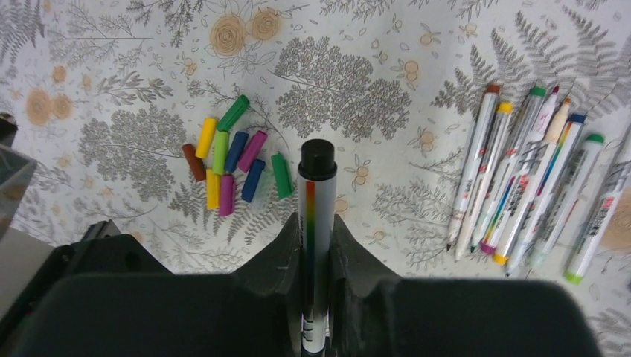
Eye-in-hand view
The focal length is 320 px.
Relative to the camera, the spot at pixel (606,164) sits at a depth of 23.2 centimetres.
The distance from the camera to the spot at pixel (510,162) is 24.1 centimetres.
In the real scene, the spot at pixel (348,223) and the spot at pixel (184,138) are separated by 19.2 centimetres, point to point.
From the lens, the spot at pixel (184,138) is about 33.6 centimetres away.
The spot at pixel (348,223) sits 29.2 centimetres from the camera.
Depth-wise, of the spot at pixel (495,236) and the spot at pixel (209,216), the nearer is the spot at pixel (495,236).
In camera coordinates, the spot at pixel (233,75) has a depth of 31.4 centimetres.
distance from the spot at pixel (233,75) to the spot at pixel (510,162) is roughly 25.6 centimetres
